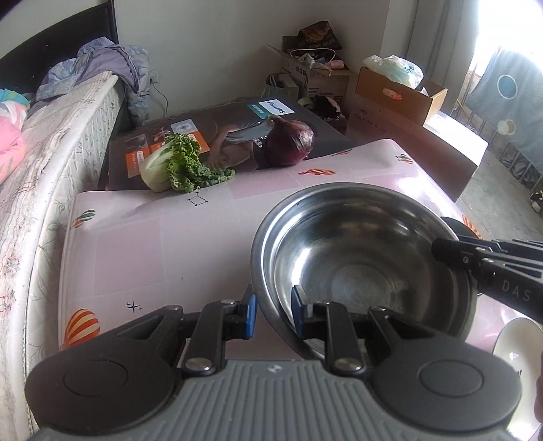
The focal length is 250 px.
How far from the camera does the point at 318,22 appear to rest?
1.144 metres

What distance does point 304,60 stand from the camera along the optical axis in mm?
1200

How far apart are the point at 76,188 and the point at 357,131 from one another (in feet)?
3.347

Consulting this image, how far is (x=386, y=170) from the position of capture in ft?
1.317

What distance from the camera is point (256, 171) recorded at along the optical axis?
0.447 m

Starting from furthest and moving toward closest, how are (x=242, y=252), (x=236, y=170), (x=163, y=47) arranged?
1. (x=163, y=47)
2. (x=236, y=170)
3. (x=242, y=252)

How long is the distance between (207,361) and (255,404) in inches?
0.79

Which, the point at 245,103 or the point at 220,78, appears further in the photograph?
the point at 220,78

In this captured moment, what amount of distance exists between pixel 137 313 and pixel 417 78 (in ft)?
3.392

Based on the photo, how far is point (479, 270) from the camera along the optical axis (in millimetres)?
121

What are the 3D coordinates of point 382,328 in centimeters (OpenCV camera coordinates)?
(3.7, 3.3, 7.6)

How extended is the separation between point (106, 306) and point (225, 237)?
6.66 inches

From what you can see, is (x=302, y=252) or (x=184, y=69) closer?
(x=302, y=252)

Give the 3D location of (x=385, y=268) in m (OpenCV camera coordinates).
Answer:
(0.089, 0.030, 0.187)

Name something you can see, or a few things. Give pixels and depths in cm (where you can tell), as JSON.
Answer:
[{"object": "pink table", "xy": [152, 243], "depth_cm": 29.0}, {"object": "bok choy", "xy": [176, 162], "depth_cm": 38.0}, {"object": "white plate", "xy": [515, 346]}, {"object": "red onion", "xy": [288, 142], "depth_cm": 42.0}]

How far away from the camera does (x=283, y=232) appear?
0.178 metres

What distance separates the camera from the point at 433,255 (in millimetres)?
163

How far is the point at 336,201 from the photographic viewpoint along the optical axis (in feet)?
0.649
